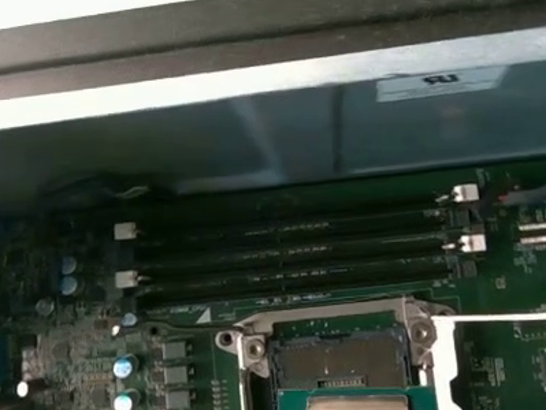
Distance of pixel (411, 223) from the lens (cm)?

About 23.1 centimeters from the camera.

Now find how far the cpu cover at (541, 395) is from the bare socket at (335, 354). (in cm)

They're about 8.6 centimeters apart.

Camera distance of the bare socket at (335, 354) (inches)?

I'd estimate 9.0 inches.

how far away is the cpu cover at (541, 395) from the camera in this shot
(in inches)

That's 8.6 inches.

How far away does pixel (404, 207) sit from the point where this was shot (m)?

0.232 meters from the camera.

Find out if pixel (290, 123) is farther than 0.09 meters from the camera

Yes

